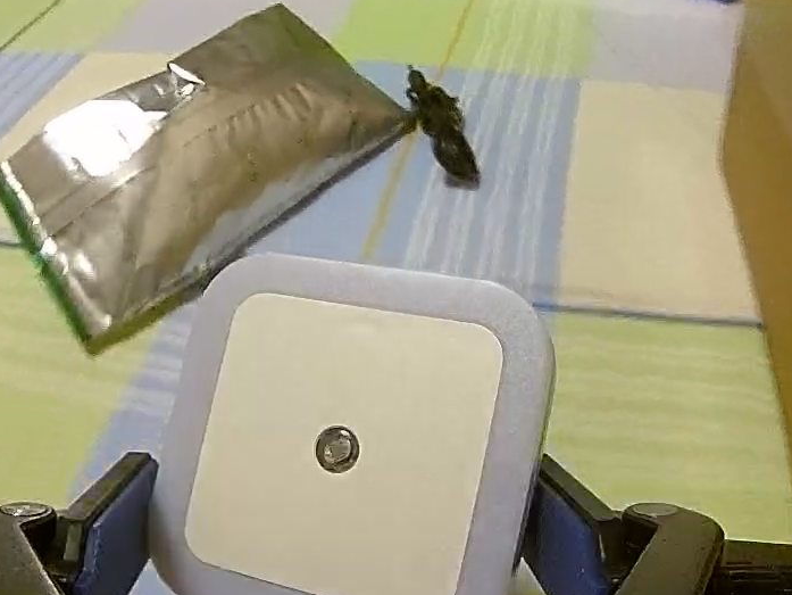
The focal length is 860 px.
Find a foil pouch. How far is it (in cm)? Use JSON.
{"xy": [152, 184], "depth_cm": 32.6}
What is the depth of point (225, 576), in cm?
12.0
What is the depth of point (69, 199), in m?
0.317
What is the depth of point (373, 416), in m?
0.124
